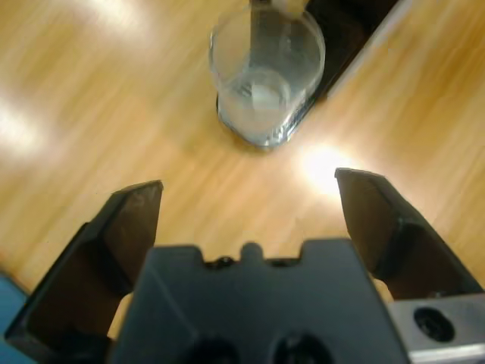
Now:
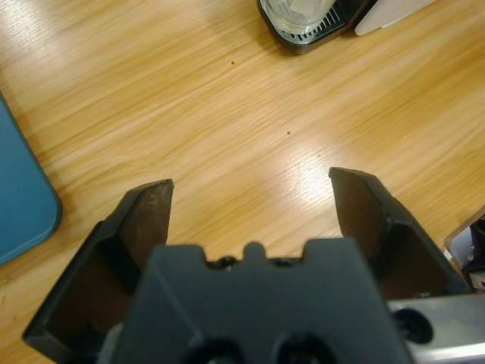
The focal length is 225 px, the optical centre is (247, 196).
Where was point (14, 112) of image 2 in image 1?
hidden
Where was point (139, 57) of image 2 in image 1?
hidden
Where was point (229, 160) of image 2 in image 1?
hidden
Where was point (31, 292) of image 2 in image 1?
out of view
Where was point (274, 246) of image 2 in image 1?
hidden
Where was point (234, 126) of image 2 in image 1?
[243, 238]
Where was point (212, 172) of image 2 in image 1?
hidden
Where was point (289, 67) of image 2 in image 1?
[274, 159]
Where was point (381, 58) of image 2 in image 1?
[364, 104]
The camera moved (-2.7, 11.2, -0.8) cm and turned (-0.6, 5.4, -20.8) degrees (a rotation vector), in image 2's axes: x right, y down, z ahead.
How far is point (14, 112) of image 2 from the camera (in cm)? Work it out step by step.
Same point in image 1: hidden, so can't triangulate
Depth ≈ 21.9 cm
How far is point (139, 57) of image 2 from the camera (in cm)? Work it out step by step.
Same point in image 1: hidden, so can't triangulate
Depth ≈ 23.5 cm
